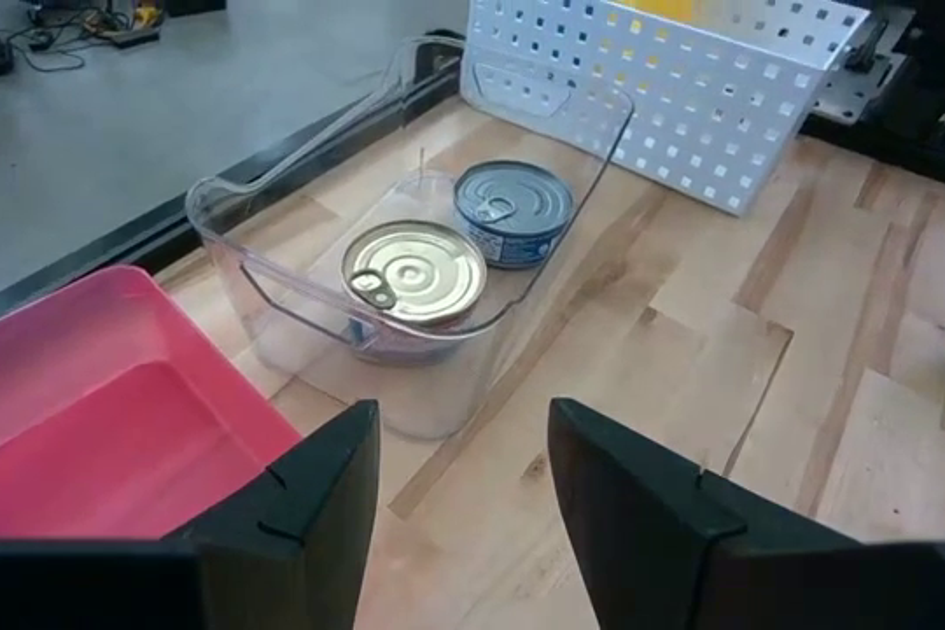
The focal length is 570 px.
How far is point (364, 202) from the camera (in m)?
0.448
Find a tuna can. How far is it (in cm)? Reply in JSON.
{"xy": [413, 265], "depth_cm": 34.0}
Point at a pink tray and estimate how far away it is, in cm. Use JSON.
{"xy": [74, 426], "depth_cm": 30.8}
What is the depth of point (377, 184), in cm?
46.3
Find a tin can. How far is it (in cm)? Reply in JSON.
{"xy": [513, 202], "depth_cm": 39.9}
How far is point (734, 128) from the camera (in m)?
0.418
